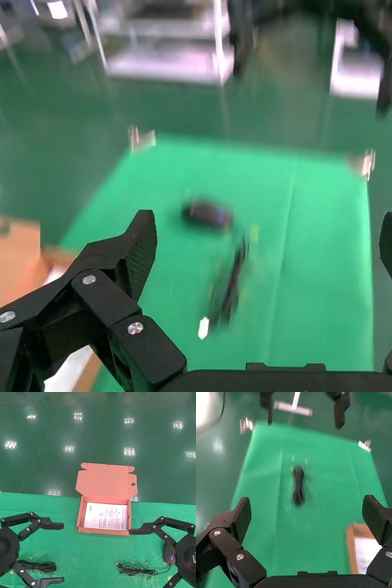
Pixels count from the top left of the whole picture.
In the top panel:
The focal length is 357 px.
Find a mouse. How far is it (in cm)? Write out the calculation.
Pixel: (206, 214)
Endpoints: (182, 209), (233, 219)
Size in pixels = √((233 − 182)² + (219 − 209)²) = 52 px
Actual size ≈ 9.2 cm
Depth = focal length × actual size / size in pixels = 357 × 9.2 / 52 = 63.2 cm
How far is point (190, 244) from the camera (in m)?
0.598
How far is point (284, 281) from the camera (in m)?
0.548
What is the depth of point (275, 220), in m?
0.619
